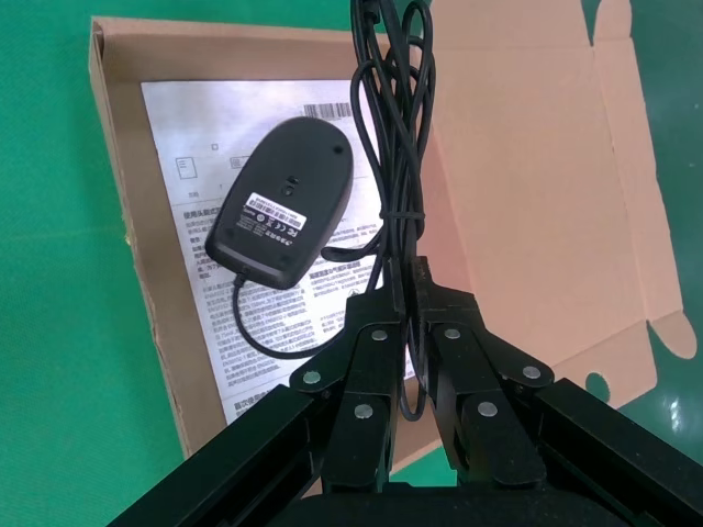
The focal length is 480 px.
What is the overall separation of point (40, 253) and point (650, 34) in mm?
574

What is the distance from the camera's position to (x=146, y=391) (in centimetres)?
25.0

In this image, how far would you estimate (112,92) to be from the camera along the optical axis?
25.5cm

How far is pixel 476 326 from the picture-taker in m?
0.12

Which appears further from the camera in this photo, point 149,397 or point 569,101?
point 569,101

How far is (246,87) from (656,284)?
0.39 m

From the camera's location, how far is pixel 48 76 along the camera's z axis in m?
0.25

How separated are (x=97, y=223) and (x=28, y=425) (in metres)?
0.10

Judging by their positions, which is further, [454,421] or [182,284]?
[182,284]

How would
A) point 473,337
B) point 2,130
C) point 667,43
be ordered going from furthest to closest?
1. point 667,43
2. point 2,130
3. point 473,337

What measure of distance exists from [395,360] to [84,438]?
0.649 ft

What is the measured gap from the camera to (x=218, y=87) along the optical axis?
0.28 metres

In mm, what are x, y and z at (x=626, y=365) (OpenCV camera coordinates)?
(230, 85, 385)

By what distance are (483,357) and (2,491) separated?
22.9 cm

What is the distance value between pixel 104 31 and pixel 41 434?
0.18 meters

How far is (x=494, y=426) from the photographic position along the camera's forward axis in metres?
0.08

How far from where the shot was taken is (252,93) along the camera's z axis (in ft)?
0.94

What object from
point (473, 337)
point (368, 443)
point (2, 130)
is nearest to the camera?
point (368, 443)

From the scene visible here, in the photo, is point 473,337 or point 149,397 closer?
point 473,337

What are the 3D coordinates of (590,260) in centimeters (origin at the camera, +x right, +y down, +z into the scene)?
(19.5, -0.2, 37.9)

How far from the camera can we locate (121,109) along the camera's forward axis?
0.26 metres

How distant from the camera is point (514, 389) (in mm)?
99

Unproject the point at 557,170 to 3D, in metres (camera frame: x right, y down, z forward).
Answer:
(0.162, -0.073, 0.369)
